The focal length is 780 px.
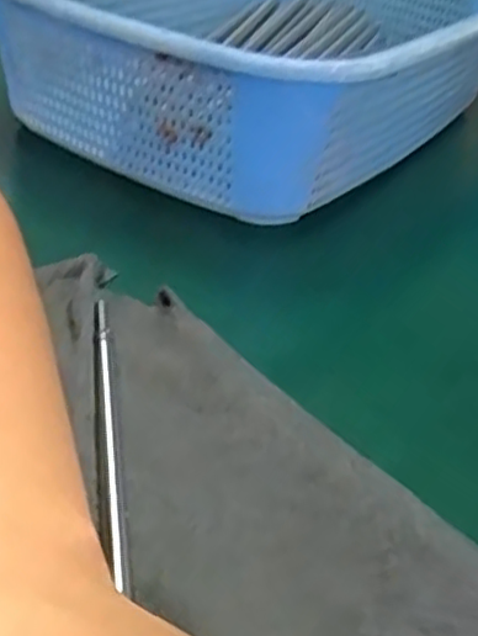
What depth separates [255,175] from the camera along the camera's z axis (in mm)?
366

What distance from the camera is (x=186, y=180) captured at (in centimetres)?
38.6

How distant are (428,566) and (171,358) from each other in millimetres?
123

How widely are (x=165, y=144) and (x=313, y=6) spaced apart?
258mm

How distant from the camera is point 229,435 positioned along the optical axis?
26.2cm

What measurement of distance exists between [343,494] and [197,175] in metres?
0.196

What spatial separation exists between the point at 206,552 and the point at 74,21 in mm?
244

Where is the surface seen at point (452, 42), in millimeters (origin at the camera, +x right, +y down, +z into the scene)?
(99, -127, 361)

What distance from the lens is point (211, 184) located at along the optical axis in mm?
378

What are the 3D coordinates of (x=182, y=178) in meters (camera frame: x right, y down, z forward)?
(-0.027, -0.068, 0.386)

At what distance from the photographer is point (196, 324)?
29.9cm

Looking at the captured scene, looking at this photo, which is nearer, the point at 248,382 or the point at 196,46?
the point at 248,382

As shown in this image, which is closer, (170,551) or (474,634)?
(474,634)

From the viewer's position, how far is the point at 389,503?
23.0cm

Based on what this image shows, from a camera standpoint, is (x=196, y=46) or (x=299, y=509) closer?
(x=299, y=509)

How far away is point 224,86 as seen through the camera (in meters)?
0.332

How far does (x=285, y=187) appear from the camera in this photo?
374mm

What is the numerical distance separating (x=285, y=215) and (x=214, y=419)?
15.0 centimetres

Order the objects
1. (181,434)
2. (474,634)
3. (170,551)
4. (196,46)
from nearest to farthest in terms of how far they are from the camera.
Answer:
(474,634) < (170,551) < (181,434) < (196,46)

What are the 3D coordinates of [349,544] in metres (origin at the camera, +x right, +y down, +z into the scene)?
(0.032, 0.065, 0.221)

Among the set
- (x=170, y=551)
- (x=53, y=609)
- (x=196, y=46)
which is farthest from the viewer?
(x=196, y=46)

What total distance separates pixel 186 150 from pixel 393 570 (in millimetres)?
228

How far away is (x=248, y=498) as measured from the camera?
0.789 ft
